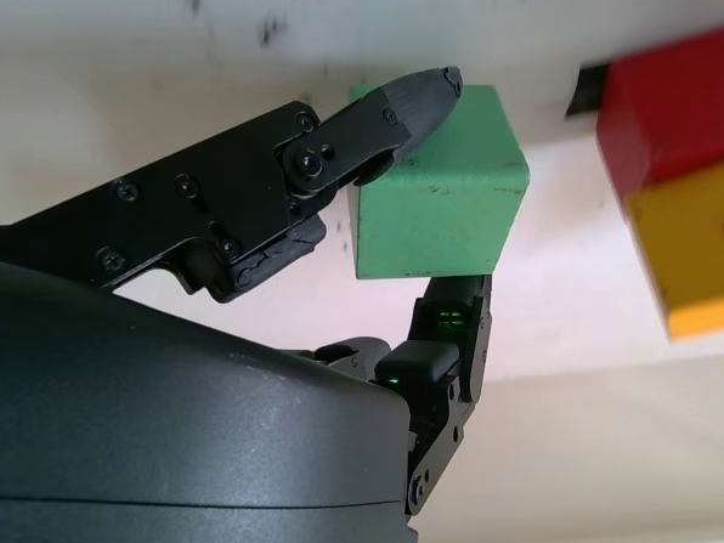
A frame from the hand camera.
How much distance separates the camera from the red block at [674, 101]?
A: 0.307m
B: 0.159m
B

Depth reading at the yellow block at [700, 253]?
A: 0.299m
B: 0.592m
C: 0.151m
C

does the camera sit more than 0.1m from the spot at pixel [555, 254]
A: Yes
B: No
A

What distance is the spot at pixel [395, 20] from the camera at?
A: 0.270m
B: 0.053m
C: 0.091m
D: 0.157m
D

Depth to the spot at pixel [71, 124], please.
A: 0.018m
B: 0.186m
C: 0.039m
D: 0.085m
B

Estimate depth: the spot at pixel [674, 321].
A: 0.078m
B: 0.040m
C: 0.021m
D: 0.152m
D

